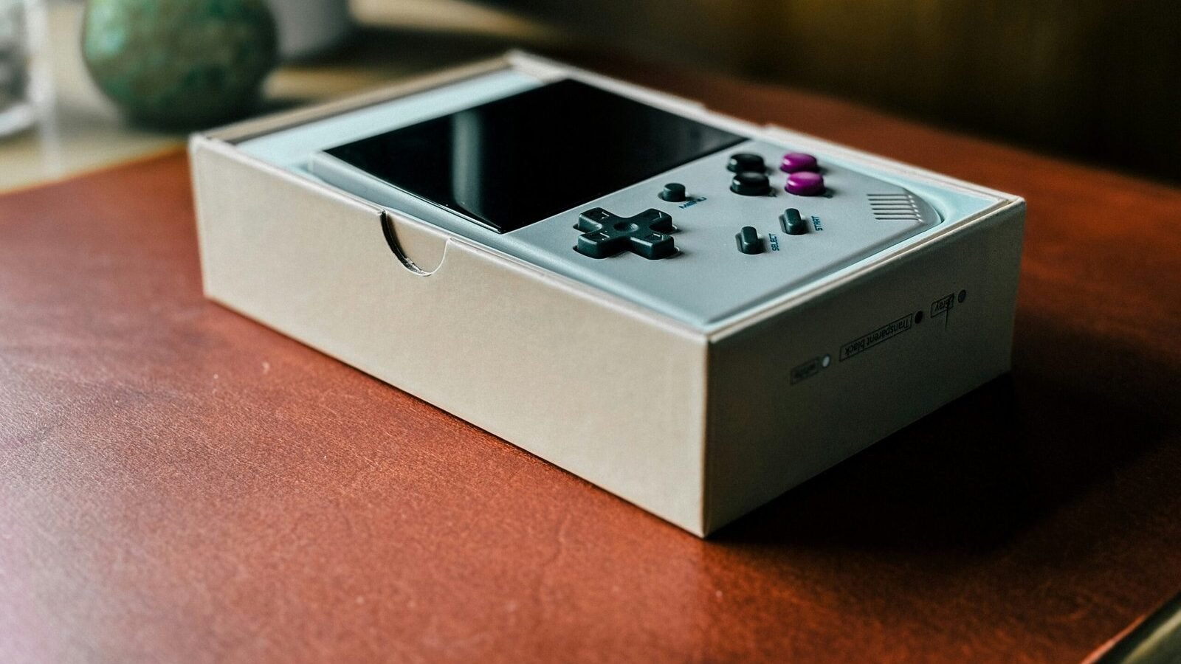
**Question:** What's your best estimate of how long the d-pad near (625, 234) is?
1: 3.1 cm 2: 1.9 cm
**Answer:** 2

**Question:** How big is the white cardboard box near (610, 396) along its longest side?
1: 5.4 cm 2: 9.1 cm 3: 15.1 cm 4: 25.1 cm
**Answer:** 3

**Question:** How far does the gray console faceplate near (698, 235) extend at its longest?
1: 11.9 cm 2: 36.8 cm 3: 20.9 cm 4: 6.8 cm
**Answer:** 1

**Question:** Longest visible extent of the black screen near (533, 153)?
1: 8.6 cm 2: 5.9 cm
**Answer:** 1

